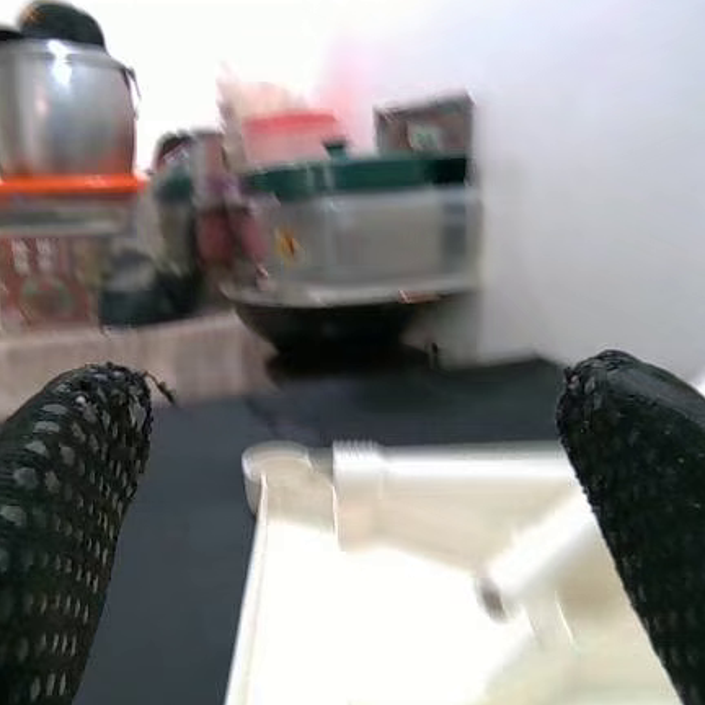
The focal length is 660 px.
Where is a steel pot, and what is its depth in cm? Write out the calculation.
Pixel: (56, 98)
Edge pixels: (55, 42), (59, 174)
Span in pixels = √((59 - 55)² + (174 - 42)²) = 132 px
Actual span ≈ 20.1 cm
Depth = focal length · actual span / span in pixels = 660 · 20.1 / 132 = 100.5 cm
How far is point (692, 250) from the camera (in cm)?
65.4
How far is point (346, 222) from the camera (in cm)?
88.8
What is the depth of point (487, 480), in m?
0.45
